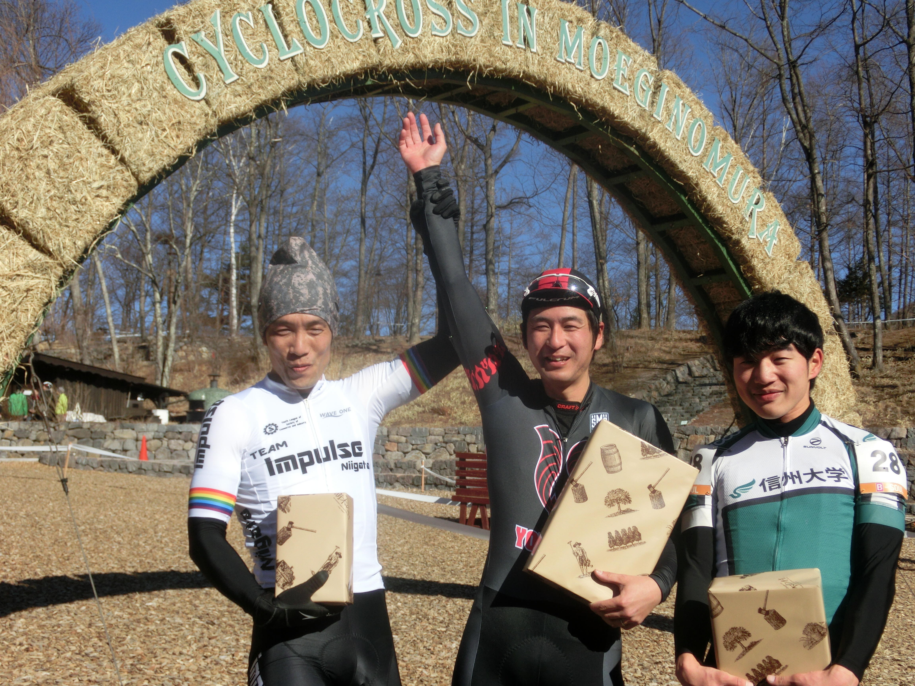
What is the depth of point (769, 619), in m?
2.307
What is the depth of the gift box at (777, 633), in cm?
237.3
